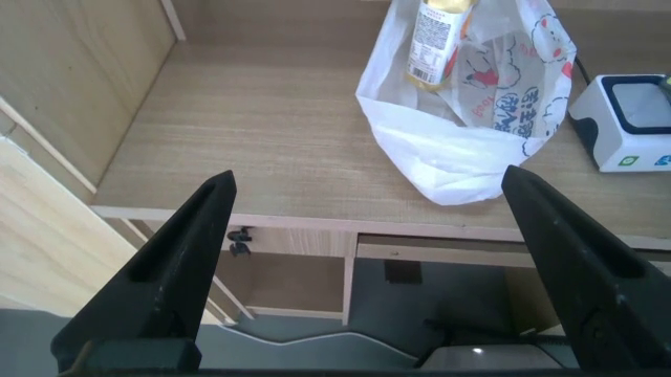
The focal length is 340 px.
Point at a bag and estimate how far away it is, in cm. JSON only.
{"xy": [462, 131], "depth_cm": 35.4}
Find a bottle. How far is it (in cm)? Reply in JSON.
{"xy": [436, 48], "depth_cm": 45.0}
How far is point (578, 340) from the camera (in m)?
0.09
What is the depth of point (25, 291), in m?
0.76
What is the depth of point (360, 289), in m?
1.05
